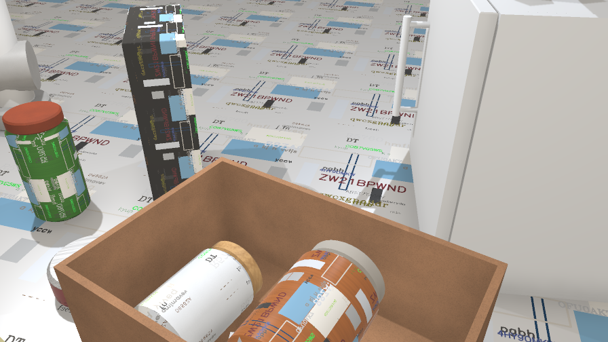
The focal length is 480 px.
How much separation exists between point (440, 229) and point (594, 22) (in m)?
0.228

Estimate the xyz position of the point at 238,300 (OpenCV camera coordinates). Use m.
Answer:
(-0.061, 0.120, 0.446)

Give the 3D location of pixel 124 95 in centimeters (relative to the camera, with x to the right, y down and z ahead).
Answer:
(-35.1, -14.8, 94.3)

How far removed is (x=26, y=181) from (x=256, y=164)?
1.000 ft

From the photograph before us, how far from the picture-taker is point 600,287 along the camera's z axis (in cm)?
49.7

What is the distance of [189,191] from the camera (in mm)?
483

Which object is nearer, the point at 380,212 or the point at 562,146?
the point at 562,146

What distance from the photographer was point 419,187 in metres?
0.631

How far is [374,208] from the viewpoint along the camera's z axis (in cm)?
64.2

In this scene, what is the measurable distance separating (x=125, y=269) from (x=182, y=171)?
0.614 ft

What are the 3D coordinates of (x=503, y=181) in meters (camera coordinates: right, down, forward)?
(0.184, 0.010, 0.443)

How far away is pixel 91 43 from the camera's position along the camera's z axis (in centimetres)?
120.2

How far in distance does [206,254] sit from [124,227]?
8.1 cm

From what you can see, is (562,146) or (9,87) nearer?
(562,146)

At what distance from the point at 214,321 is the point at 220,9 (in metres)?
1.239

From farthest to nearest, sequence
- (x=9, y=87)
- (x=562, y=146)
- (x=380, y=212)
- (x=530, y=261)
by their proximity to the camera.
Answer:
(x=9, y=87) > (x=380, y=212) > (x=530, y=261) > (x=562, y=146)

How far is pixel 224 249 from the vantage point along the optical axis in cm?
47.0

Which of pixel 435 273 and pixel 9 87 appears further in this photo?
pixel 9 87

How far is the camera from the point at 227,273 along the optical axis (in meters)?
0.445

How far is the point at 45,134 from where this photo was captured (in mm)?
551

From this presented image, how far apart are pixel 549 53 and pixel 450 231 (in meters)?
0.194

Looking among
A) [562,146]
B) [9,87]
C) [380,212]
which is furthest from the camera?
[9,87]

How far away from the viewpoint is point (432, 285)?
0.431m
